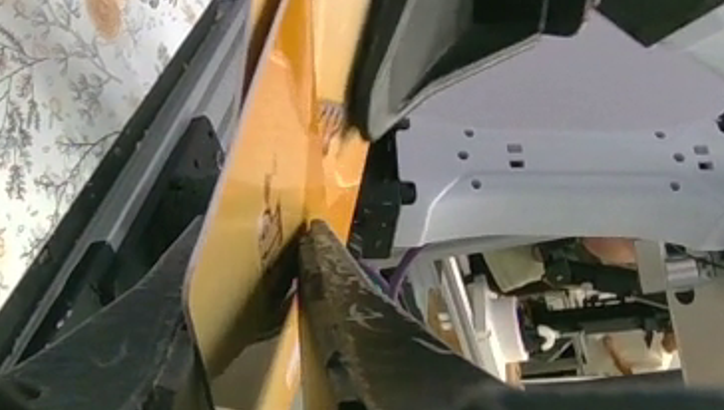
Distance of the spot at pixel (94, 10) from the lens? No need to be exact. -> 497 millimetres
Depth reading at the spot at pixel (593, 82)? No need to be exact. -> 801 millimetres
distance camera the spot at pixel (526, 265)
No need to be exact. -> 1534 millimetres
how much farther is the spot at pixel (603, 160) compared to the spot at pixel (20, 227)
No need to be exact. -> 96 millimetres
